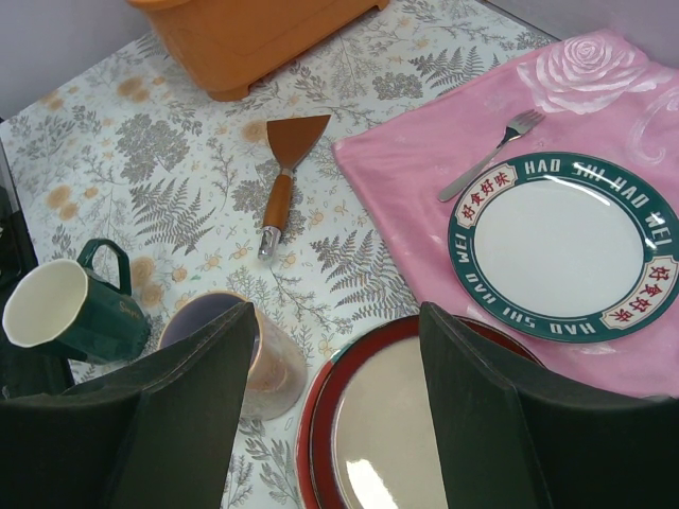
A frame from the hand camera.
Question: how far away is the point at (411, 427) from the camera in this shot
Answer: 33.6 cm

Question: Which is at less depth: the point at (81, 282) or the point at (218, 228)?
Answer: the point at (81, 282)

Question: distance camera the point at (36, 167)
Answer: 63.8 cm

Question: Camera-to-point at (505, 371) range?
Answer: 8.5 cm

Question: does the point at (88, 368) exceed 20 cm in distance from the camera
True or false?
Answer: true

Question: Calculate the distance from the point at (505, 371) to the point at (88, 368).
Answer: 49.3 cm

